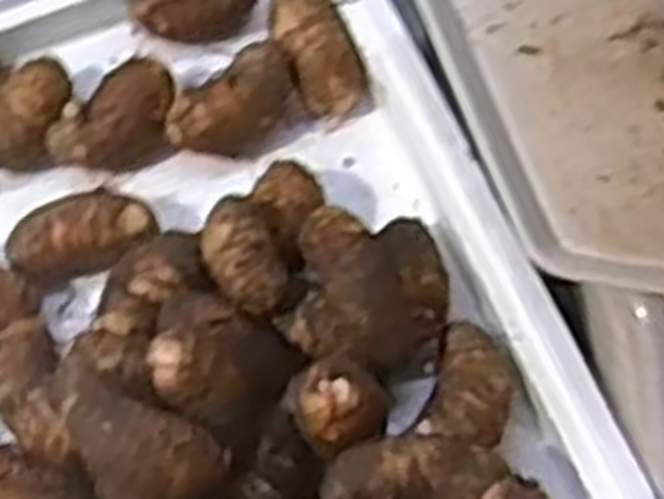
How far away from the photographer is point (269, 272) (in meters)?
0.565

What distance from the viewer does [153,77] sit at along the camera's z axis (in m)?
0.632

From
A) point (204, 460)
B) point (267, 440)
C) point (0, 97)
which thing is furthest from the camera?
point (0, 97)

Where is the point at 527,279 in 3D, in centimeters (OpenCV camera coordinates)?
(8.8, 1.4, 58.3)

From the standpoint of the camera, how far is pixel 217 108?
2.063 feet

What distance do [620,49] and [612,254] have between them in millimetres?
103

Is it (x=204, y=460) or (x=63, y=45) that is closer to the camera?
(x=204, y=460)

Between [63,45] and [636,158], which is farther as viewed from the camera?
[63,45]

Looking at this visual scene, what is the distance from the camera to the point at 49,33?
2.224 ft

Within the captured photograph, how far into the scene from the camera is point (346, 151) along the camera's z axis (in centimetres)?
66.0

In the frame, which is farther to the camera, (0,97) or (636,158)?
(0,97)

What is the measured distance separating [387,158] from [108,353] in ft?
0.603

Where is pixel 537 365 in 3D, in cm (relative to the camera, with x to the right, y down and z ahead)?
(9.2, 5.3, 57.8)

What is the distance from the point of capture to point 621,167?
21.09 inches

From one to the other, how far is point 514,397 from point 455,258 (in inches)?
2.85

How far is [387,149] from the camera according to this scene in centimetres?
65.0

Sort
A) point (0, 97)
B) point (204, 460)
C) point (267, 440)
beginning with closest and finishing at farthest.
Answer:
point (204, 460), point (267, 440), point (0, 97)

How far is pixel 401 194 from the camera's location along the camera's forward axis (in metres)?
0.640

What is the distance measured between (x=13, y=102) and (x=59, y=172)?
4.4 cm

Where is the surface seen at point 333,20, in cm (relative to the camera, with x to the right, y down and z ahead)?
(0.0, -11.6, 65.7)

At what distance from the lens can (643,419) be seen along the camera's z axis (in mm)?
549

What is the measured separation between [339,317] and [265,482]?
0.080 metres

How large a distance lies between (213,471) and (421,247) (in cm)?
16.5
